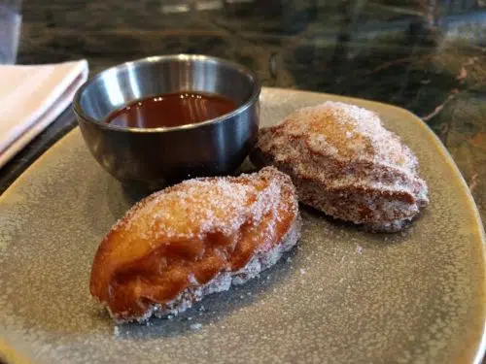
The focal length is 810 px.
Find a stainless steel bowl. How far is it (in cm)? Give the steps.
Location: (168, 142)
Edges: (79, 124), (258, 115)
Apparent size = √((258 − 79)² + (124 − 115)²) = 179 px
Actual size ≈ 7.1 cm
Distance = focal length × actual size ÷ apparent size = 810 × 7.1 ÷ 179 = 32.1 cm
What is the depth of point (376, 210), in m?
0.302
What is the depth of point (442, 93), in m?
0.431
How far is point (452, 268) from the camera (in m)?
0.283
